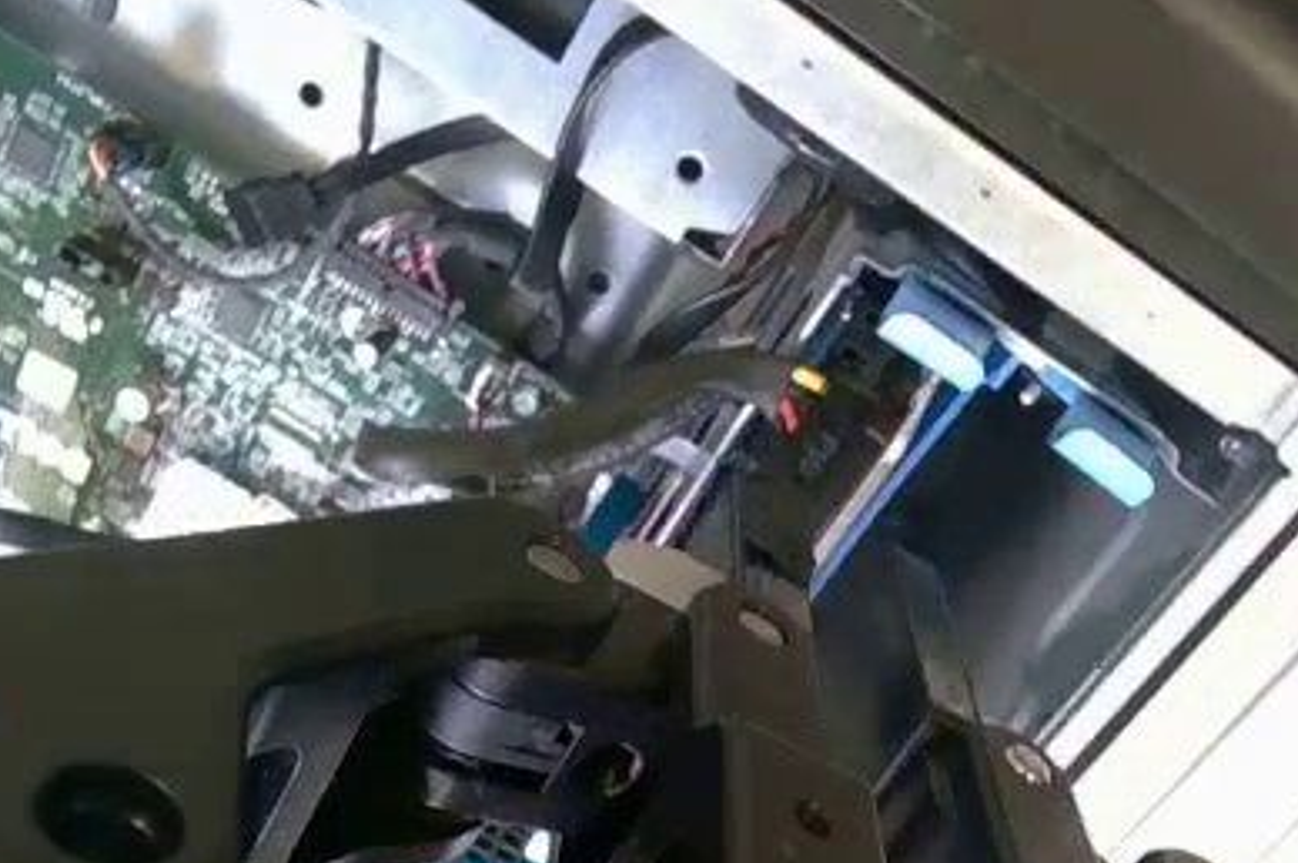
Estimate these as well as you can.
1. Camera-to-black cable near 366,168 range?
11.8 in
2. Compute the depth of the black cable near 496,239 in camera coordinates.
12.4 in
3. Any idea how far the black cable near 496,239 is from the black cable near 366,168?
1.3 in
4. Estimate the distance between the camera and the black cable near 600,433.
6.9 in
